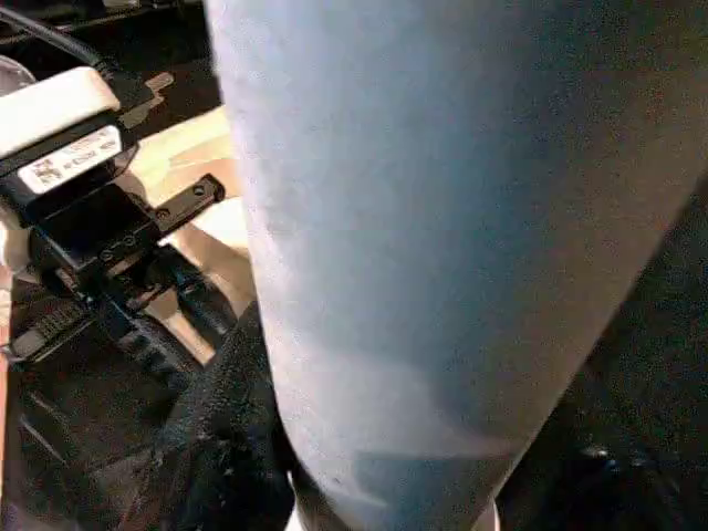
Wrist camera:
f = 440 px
(1) need distance the spot at x=636, y=366 to the spot at x=669, y=356
In m, please. Just the number.
Solution: 0.02
(2) depth check: the spot at x=632, y=374 beyond the spot at x=216, y=414? True or false?
Solution: true
(3) Next, the distance between the spot at x=632, y=374 and the spot at x=216, y=414. In m, please. Just the number.
Solution: 0.24
(4) If I'm looking through this camera, how far away is the spot at x=669, y=356? In m, please. Just the number.
Solution: 0.24
